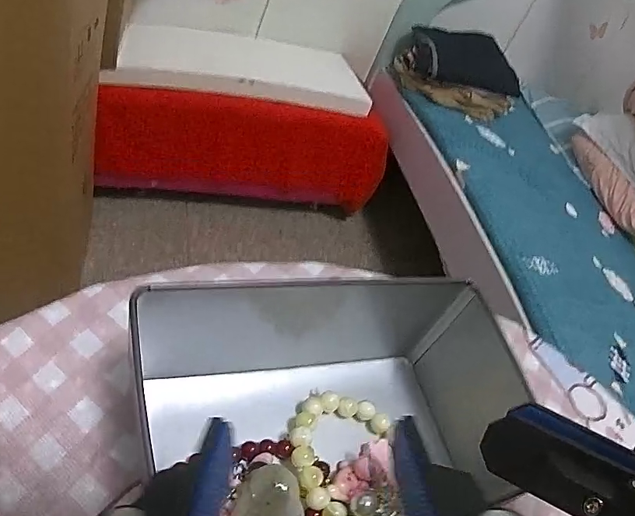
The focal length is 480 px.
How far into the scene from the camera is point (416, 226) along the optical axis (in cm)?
159.3

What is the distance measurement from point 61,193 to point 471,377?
75.7 centimetres

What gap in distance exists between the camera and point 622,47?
4.851 ft

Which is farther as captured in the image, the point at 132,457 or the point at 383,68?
the point at 383,68

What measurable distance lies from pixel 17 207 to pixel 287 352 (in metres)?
0.720

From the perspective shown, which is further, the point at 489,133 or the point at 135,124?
the point at 489,133

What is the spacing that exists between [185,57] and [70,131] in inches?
20.19

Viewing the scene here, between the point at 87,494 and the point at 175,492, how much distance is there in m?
0.105

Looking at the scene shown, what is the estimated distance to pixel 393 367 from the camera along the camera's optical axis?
0.802 feet

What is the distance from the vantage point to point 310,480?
0.583 ft

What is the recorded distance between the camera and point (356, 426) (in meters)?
0.213

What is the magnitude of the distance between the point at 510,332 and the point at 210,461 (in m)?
0.251

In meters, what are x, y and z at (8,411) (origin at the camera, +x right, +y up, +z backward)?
(-0.131, -0.061, -0.165)

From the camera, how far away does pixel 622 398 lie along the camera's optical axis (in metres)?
0.731

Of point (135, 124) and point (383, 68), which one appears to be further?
point (383, 68)

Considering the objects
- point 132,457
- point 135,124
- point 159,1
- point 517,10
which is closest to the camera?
point 132,457

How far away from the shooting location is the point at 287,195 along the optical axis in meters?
1.344

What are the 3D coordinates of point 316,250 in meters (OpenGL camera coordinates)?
(-0.003, 0.020, -1.353)

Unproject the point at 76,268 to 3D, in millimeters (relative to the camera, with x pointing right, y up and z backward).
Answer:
(-514, -13, -940)

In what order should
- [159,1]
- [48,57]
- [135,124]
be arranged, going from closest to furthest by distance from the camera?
[48,57], [135,124], [159,1]

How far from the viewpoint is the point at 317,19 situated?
1.319 meters

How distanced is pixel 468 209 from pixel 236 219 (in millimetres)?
644

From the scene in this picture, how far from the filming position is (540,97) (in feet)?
5.118
